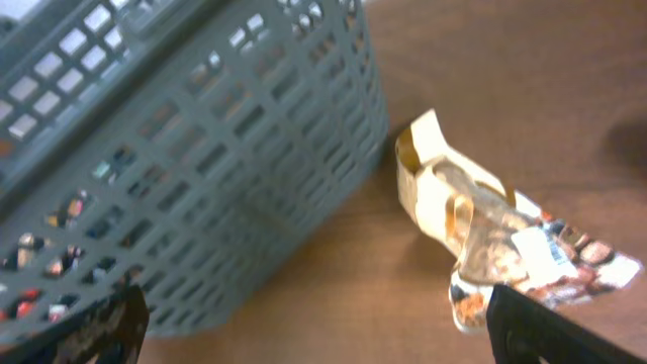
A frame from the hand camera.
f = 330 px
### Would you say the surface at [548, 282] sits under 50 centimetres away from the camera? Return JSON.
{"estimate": true}

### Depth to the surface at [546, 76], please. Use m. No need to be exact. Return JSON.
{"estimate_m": 0.35}

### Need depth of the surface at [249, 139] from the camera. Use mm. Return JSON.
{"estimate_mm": 235}

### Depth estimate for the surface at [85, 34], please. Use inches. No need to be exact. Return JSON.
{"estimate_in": 14}

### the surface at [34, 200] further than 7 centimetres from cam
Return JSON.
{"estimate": true}

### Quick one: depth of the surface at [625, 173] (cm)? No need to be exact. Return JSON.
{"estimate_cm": 28}

